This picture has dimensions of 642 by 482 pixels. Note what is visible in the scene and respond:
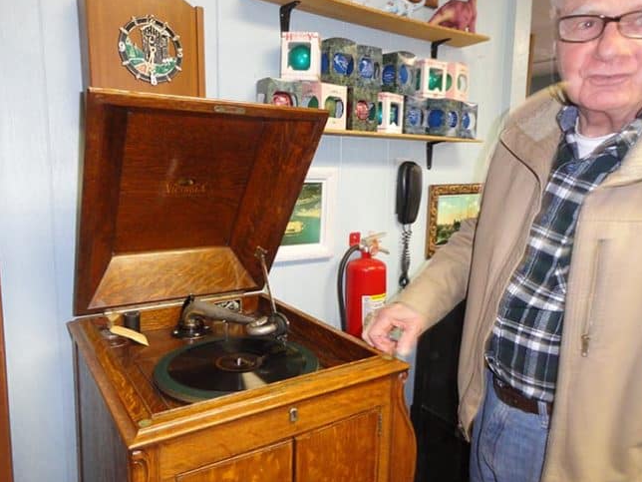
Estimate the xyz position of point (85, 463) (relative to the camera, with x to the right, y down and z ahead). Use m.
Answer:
(-0.60, 0.57, 1.26)

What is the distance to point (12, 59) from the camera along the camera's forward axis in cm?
124

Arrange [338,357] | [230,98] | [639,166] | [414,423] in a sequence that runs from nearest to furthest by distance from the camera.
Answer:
[639,166]
[338,357]
[230,98]
[414,423]

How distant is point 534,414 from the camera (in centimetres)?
100

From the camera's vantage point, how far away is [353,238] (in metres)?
1.88

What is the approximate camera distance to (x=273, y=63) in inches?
63.6

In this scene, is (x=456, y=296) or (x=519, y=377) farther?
(x=456, y=296)

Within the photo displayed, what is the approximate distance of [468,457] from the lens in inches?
81.3

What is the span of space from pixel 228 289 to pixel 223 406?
0.59m

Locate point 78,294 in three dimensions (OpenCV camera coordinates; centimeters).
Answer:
(-59, 13, 118)

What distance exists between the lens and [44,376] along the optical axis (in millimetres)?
1386

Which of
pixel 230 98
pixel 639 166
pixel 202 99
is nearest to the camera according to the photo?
pixel 639 166

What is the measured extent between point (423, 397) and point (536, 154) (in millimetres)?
1317

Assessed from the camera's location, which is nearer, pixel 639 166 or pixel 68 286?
pixel 639 166

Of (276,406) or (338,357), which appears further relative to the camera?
(338,357)

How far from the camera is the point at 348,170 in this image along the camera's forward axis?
1843 millimetres

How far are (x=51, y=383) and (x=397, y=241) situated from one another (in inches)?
52.3

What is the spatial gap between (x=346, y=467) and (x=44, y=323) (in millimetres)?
924

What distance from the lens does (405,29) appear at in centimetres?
181

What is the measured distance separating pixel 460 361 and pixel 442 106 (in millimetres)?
1107

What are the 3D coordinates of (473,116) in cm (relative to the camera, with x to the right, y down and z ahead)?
(63, -52, 200)

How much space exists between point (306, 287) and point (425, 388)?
694mm

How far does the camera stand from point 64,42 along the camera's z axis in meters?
1.29
